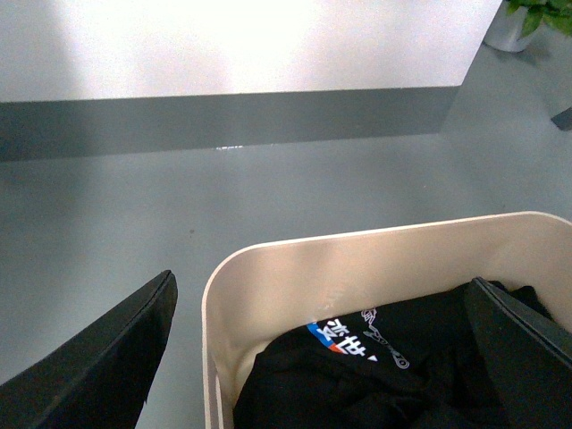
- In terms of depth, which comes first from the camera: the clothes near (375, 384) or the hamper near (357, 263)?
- The hamper
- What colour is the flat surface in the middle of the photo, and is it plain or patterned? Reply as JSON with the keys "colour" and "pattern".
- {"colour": "grey", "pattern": "plain"}
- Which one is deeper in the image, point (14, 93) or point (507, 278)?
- Point (14, 93)
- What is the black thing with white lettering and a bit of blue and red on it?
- It looks like a piece of black clothing or fabric with a printed design.
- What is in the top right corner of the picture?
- It is a green leafy plant in a light-coloured pot, only partly in view.
